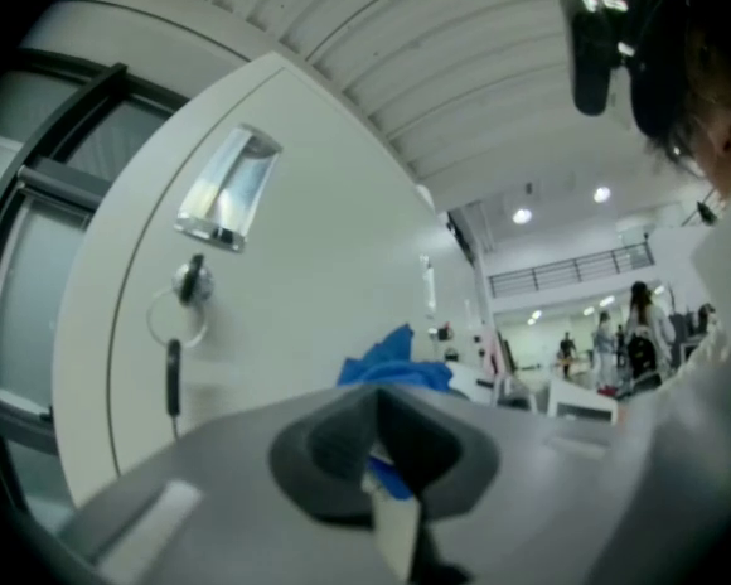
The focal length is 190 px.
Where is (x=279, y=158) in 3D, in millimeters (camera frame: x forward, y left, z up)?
(130, 72, 110)

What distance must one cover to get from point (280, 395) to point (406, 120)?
4.951 feet

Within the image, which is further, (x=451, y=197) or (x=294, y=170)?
(x=451, y=197)

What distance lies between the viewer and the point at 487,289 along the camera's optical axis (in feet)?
17.261

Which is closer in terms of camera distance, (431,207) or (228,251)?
(228,251)

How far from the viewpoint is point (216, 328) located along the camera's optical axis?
86mm

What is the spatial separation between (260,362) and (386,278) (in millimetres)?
154

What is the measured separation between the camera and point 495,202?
3.521m

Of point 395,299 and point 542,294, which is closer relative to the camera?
point 395,299

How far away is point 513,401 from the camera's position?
0.341ft

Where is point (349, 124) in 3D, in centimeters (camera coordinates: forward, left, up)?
(21.7, 2.5, 23.9)

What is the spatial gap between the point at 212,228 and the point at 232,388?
90mm

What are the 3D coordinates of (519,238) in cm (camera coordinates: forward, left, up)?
(444.8, -446.9, 155.4)

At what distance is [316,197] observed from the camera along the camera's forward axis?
6.12 inches

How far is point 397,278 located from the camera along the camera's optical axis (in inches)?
9.23

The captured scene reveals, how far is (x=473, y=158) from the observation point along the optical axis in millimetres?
1145

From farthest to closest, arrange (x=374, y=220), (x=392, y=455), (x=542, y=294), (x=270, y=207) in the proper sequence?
(x=542, y=294) → (x=374, y=220) → (x=270, y=207) → (x=392, y=455)

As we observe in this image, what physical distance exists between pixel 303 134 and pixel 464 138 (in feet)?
4.879

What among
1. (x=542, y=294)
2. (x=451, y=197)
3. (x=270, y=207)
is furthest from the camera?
(x=542, y=294)

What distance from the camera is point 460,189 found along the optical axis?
1253 millimetres

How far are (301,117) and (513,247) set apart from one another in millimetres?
6385

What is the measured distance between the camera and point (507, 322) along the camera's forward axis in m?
4.925

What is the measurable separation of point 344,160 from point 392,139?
51.94 inches
